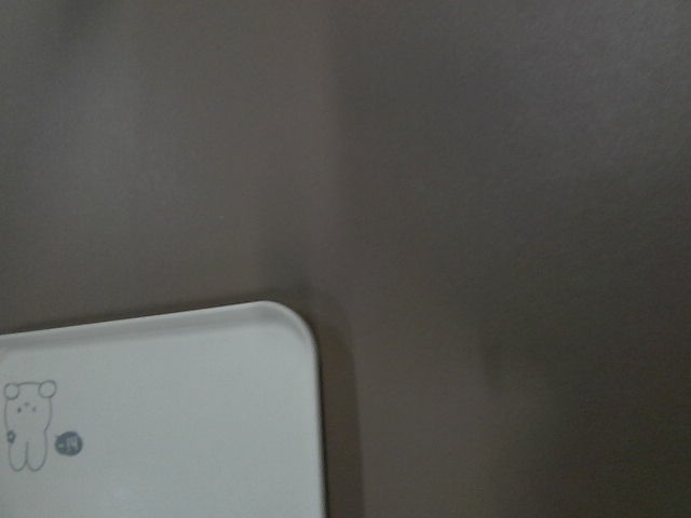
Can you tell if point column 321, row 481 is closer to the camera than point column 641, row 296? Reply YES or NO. NO
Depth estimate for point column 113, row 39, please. around 417 mm
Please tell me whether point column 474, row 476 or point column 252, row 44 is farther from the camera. point column 252, row 44
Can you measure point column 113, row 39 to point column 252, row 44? around 146 mm
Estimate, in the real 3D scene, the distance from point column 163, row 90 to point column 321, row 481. around 302 mm
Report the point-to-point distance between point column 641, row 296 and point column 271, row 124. around 240 mm
